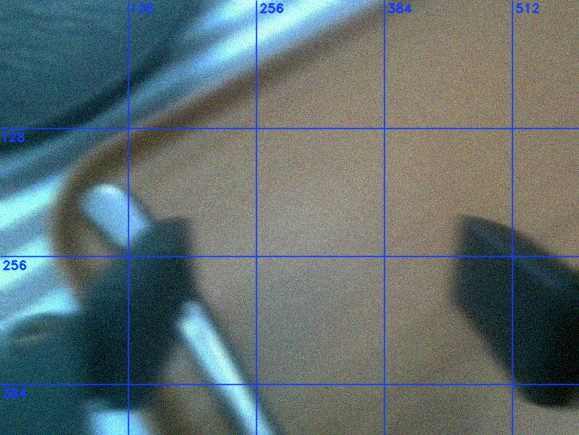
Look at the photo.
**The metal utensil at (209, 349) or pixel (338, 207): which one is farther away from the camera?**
pixel (338, 207)

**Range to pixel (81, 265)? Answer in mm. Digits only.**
131

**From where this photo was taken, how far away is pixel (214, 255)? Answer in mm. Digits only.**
139

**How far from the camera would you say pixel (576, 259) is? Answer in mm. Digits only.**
144

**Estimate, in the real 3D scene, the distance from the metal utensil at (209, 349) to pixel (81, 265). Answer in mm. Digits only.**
52

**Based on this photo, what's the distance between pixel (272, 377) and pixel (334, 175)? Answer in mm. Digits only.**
77

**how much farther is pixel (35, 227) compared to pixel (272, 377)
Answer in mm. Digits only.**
22

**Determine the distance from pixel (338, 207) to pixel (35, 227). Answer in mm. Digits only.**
112

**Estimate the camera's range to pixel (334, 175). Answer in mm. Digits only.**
155

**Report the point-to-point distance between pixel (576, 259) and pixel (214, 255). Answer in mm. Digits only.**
131

